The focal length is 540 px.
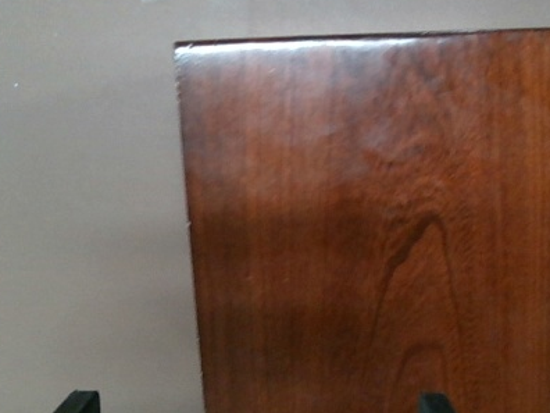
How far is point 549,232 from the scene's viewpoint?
13.55 inches

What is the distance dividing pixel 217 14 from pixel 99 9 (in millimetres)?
113

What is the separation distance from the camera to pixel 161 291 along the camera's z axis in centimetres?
57.7

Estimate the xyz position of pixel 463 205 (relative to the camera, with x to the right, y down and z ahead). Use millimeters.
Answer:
(122, -1, 343)

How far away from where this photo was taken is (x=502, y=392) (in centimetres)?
36.7

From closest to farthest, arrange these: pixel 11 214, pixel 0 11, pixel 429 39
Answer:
pixel 429 39 < pixel 0 11 < pixel 11 214

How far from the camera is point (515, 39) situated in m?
0.323

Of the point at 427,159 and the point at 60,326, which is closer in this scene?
the point at 427,159

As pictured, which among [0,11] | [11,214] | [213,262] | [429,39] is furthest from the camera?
[11,214]

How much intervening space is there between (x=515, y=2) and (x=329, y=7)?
0.182 m

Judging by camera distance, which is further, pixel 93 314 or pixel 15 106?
pixel 93 314

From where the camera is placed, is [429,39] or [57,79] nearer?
[429,39]

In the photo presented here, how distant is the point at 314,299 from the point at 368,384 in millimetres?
73

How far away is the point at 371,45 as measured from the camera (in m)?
0.326

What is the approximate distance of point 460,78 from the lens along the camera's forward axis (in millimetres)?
328

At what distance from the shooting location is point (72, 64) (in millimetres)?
533

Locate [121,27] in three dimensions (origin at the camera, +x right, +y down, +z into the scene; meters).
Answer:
(-0.148, -0.174, 0.526)

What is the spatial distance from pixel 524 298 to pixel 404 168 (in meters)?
0.121

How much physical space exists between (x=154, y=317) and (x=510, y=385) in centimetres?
36.4

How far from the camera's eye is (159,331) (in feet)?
1.920

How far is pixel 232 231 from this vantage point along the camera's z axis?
0.349 m

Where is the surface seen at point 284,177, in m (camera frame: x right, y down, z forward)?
(0.006, -0.018, 0.341)

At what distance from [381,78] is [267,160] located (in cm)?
8.7
